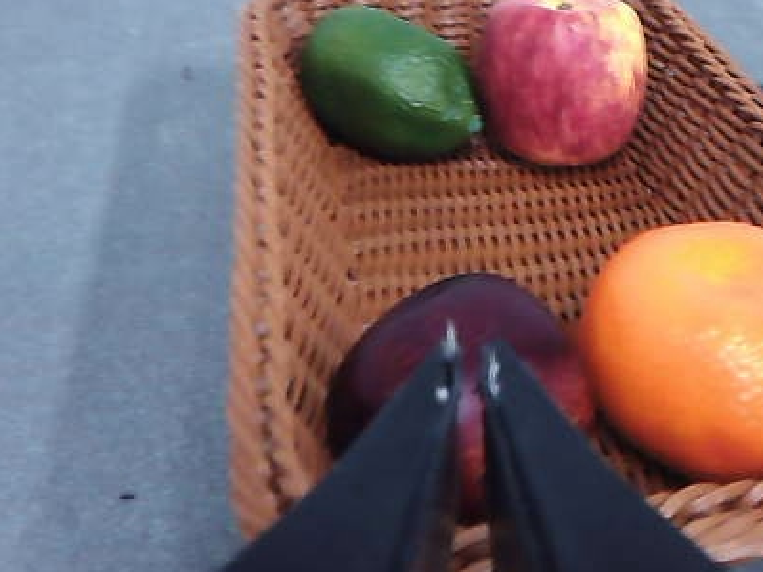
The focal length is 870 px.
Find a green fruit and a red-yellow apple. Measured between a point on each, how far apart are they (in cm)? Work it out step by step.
Green fruit: at (385, 85), depth ≈ 34.6 cm
Red-yellow apple: at (559, 58), depth ≈ 33.4 cm
Gap across the image ≈ 6.9 cm
Depth gap = 34.6 - 33.4 = 1.2 cm
Total distance = √(gap across the image² + depth gap²) = √(6.9² + 1.2²) = 7.0 cm
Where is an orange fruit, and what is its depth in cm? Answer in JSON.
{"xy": [719, 335], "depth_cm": 21.9}
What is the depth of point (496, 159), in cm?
37.8
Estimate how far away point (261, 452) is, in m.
0.19
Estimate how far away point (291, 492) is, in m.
0.18
